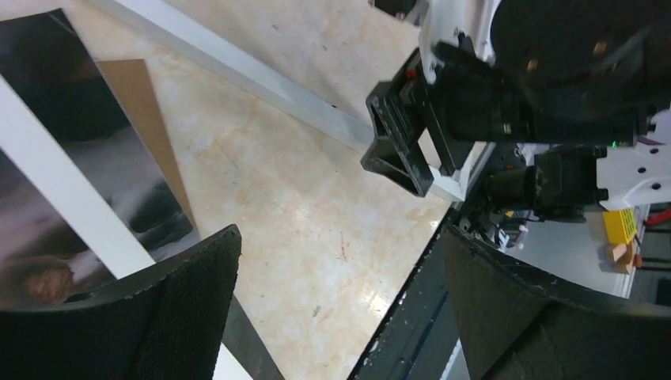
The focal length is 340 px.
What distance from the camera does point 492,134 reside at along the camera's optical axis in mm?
225

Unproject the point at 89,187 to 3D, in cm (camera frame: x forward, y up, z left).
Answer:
(23.8, 0.2, 17.7)

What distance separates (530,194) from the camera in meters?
0.44

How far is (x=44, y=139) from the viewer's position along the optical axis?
22.6cm

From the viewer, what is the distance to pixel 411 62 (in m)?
0.23

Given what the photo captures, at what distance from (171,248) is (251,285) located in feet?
0.25

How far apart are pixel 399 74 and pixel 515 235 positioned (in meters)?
0.42

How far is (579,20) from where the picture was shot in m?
0.13

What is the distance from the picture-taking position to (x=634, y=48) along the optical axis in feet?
0.42

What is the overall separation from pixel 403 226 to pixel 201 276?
1.074ft

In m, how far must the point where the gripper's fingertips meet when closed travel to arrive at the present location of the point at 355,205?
0.22

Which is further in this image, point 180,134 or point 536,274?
point 180,134

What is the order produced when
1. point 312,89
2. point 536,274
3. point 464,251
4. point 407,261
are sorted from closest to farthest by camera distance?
1. point 536,274
2. point 464,251
3. point 312,89
4. point 407,261

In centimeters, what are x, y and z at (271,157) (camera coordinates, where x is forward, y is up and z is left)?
(32.1, 3.0, 6.5)

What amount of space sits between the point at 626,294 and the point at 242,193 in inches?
36.31

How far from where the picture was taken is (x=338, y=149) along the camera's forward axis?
1.192ft

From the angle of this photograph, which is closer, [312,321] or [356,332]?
[312,321]

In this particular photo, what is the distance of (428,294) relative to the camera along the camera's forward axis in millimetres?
424

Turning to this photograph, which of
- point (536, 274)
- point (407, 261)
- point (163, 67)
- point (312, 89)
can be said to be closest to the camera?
point (536, 274)

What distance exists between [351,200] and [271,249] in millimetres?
103

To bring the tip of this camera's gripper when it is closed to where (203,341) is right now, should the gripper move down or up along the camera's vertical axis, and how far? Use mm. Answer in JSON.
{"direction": "down", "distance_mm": 29}

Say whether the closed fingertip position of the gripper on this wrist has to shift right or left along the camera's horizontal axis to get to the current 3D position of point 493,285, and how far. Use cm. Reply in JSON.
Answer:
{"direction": "right", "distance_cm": 4.4}

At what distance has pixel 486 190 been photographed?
19.24 inches

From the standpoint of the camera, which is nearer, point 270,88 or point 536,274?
point 536,274

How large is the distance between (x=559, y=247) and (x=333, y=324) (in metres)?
0.49

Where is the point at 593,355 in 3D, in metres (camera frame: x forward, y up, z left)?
(0.061, -0.030, -0.045)

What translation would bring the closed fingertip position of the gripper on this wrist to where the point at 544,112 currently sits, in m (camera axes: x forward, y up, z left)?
(0.019, 0.058, -0.100)
